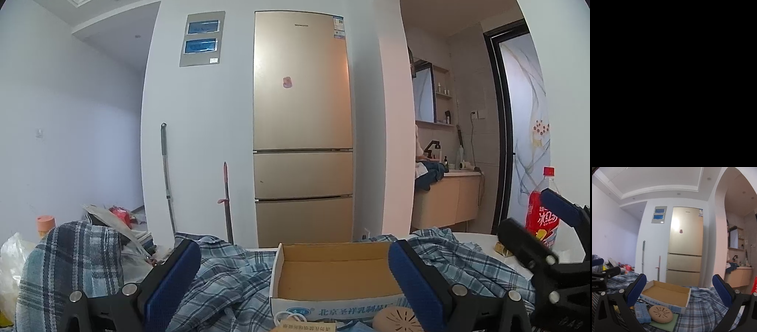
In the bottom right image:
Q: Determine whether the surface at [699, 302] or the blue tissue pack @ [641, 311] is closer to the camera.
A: Pretty sure it's the blue tissue pack @ [641, 311].
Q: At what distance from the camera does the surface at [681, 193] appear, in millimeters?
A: 1610 mm from the camera.
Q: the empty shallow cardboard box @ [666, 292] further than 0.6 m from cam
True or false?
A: False.
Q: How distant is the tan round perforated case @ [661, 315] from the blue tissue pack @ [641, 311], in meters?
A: It comes to 0.060 m.
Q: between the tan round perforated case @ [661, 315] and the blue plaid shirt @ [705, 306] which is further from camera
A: Probably the blue plaid shirt.
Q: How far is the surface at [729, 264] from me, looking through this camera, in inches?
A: The surface at [729, 264] sits about 44.0 in away.
